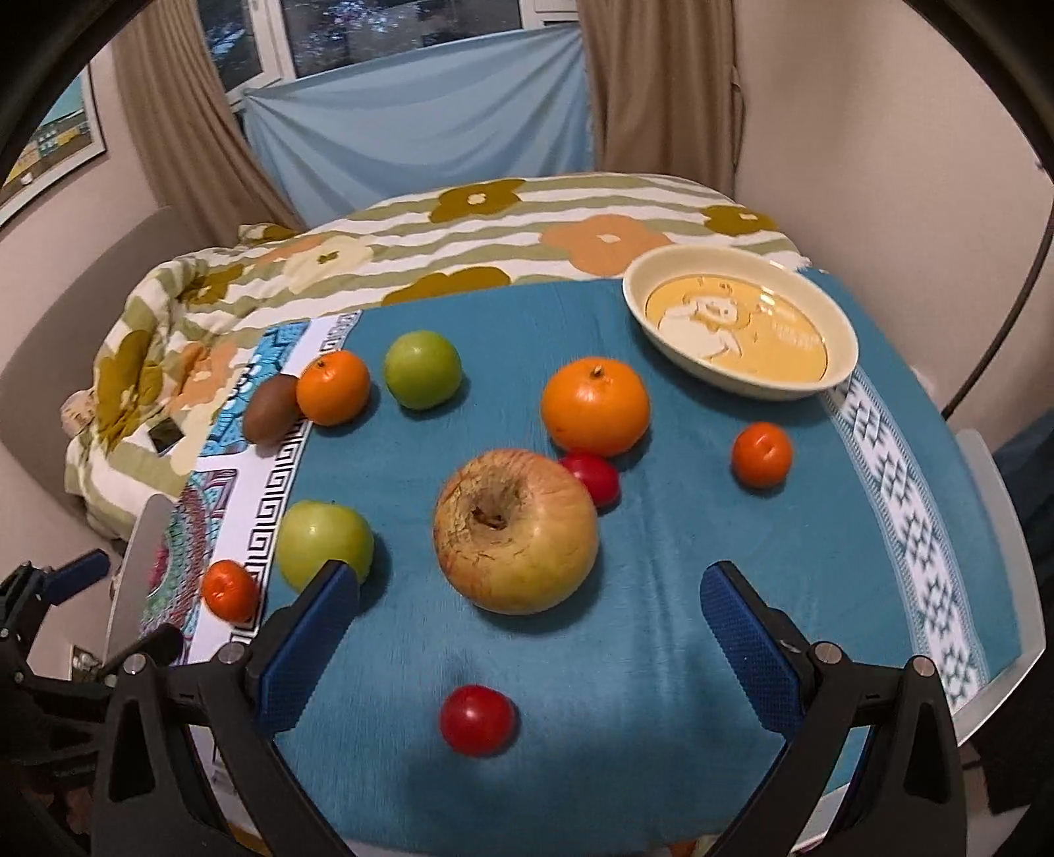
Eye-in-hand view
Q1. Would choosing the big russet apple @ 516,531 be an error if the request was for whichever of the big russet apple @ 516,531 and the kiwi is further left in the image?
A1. yes

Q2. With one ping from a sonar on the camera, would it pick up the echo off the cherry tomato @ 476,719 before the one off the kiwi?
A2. yes

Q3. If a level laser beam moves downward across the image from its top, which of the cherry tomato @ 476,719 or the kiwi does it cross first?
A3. the kiwi

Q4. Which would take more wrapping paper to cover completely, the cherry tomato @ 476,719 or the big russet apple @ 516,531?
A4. the big russet apple

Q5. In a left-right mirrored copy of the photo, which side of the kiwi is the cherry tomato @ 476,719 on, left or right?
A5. left

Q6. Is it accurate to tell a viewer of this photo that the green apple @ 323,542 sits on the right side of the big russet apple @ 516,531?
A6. no

